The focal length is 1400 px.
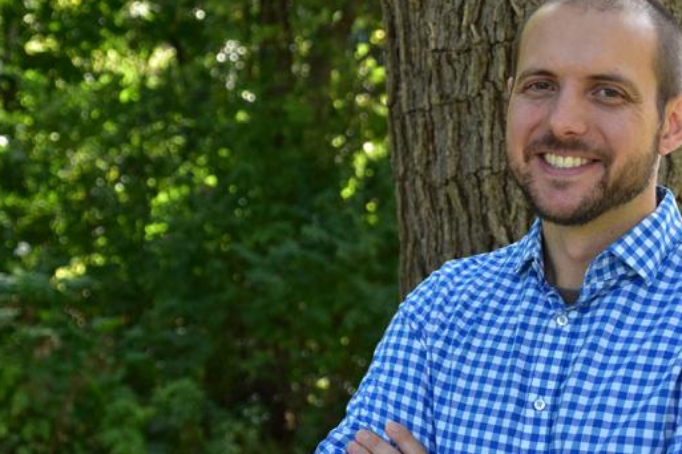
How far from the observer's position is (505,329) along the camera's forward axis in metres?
2.81

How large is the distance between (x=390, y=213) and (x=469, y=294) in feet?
20.2

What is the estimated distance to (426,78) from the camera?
12.8ft

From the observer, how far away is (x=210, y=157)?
32.6 ft

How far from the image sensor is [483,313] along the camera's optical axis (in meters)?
2.88

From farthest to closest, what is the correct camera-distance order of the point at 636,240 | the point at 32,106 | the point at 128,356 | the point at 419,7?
the point at 32,106 > the point at 128,356 > the point at 419,7 > the point at 636,240

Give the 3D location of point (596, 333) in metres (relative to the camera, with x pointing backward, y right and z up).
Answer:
(-2.65, 0.49, -0.20)

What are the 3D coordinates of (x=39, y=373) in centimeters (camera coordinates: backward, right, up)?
(-857, -183, -89)

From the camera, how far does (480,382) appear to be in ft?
9.13

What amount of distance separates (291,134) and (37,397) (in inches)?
97.8

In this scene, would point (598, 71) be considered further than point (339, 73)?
No

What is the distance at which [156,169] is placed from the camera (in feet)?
33.3

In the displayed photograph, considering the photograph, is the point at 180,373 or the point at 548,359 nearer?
the point at 548,359

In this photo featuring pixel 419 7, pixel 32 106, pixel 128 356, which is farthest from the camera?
pixel 32 106

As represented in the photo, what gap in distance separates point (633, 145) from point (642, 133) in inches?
1.4

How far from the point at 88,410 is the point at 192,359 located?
949 millimetres

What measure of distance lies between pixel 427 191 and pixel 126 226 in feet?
21.0

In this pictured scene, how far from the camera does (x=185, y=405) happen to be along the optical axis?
912 centimetres

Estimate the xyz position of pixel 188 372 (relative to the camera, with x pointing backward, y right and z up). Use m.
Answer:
(-9.63, -1.05, -1.00)

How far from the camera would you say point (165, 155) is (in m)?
10.2

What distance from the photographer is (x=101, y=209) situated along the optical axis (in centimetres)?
1026

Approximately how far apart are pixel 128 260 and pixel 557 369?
25.0 feet
